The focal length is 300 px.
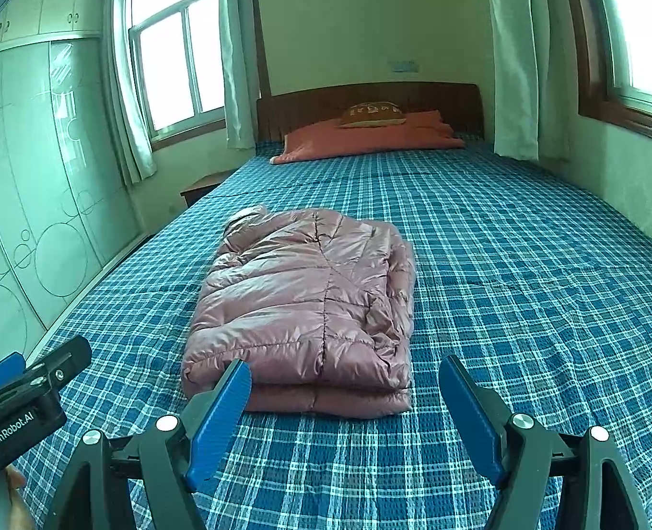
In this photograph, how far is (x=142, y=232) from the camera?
8.079 ft

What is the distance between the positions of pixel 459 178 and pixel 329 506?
955 mm

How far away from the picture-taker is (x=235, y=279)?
1.203 ft

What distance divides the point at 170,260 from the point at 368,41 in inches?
73.16

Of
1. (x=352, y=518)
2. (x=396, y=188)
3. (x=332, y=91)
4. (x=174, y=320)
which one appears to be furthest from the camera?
(x=332, y=91)

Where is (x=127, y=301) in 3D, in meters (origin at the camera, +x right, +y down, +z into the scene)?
(-0.404, 0.066, 0.493)

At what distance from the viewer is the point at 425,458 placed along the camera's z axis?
206 millimetres

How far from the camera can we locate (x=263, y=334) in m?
0.263

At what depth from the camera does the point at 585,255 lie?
0.411 metres

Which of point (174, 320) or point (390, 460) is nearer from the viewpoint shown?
point (390, 460)

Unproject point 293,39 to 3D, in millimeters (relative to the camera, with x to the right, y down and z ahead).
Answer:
(-255, -1576, 1589)

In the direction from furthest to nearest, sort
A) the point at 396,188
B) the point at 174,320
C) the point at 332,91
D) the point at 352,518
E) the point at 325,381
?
the point at 332,91
the point at 396,188
the point at 174,320
the point at 325,381
the point at 352,518

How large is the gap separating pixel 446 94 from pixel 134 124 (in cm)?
241.0

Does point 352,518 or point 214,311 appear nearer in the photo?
point 352,518

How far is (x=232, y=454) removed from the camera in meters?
0.230

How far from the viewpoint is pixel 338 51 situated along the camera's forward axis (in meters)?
1.602

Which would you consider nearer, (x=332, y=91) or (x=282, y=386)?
(x=282, y=386)

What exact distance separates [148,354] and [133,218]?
2579mm

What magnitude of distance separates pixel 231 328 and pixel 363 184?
0.752m

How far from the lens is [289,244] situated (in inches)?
16.09

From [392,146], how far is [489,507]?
143.9cm

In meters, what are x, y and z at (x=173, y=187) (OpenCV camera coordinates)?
(-1.307, -0.679, 2.216)

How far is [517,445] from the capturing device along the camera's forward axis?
0.057 metres
